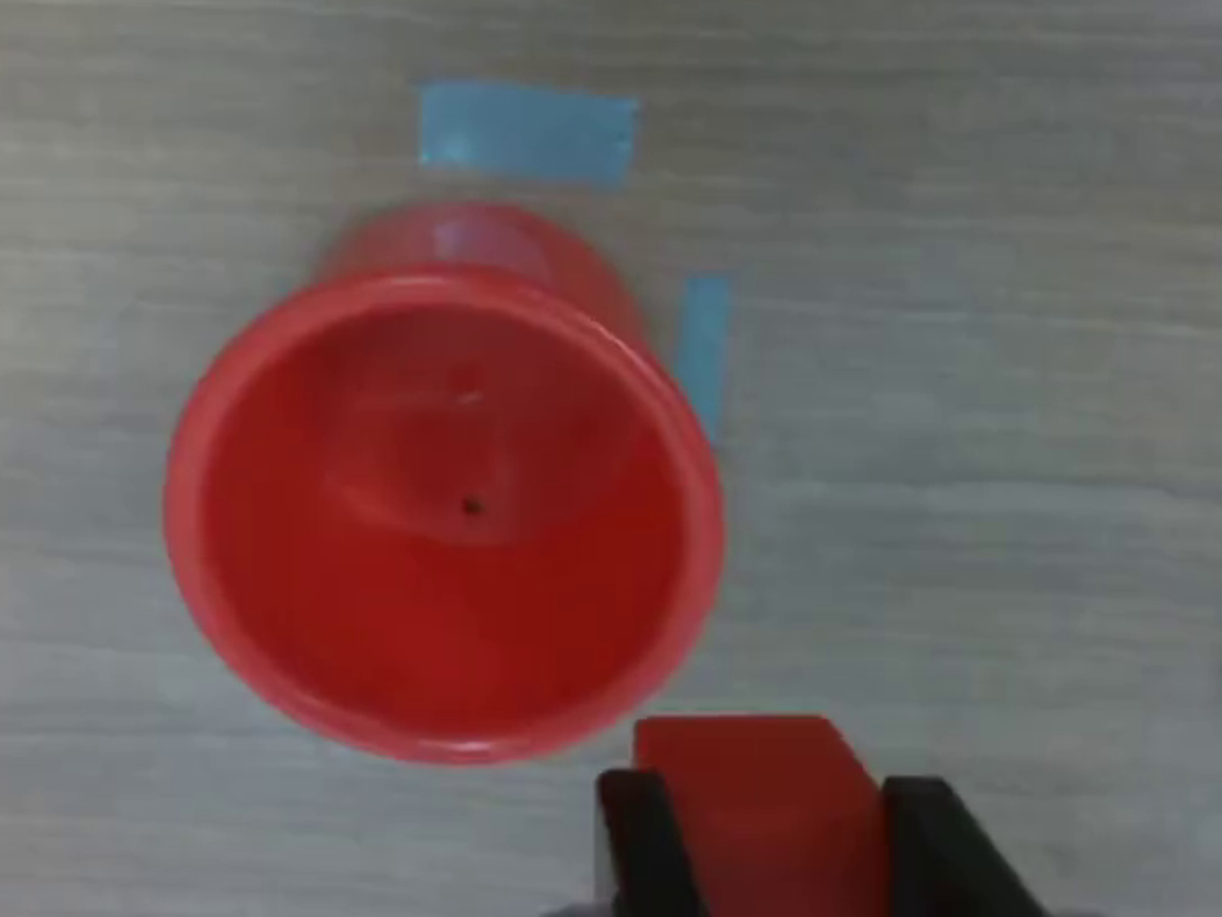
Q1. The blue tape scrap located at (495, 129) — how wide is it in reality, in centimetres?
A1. 2 centimetres.

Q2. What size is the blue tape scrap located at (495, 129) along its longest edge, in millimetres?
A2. 43 millimetres.

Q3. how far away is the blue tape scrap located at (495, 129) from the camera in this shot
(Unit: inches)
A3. 11 inches.

